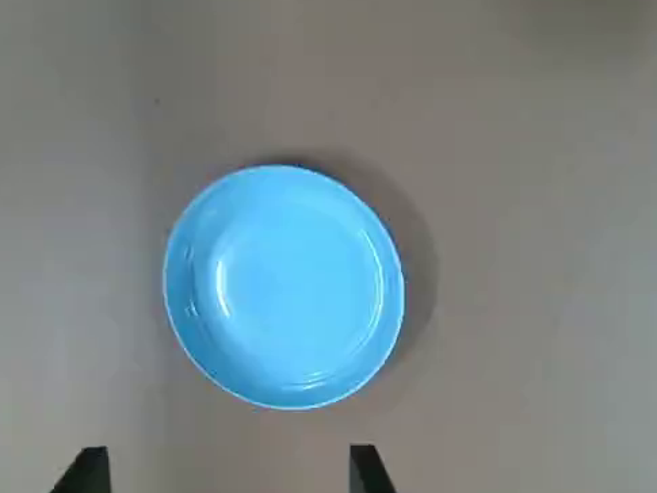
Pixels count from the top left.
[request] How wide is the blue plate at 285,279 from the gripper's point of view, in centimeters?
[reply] 19.4 cm.
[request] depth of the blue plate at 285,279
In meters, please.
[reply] 0.422 m.
